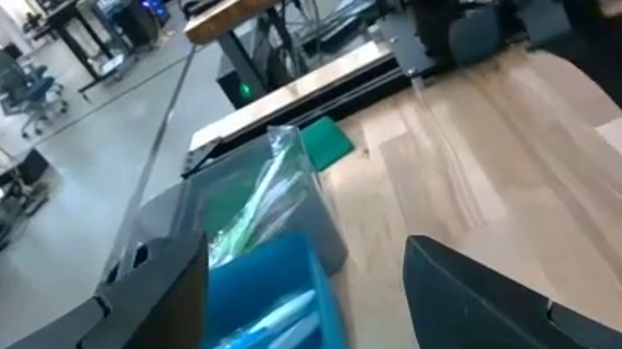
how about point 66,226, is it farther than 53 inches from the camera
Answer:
Yep
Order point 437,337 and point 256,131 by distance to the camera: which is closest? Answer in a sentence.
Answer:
Comparing point 437,337 with point 256,131, the nearer to the camera is point 437,337.
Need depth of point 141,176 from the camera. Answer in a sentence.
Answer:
From the lens, point 141,176 is about 126.2 inches away.
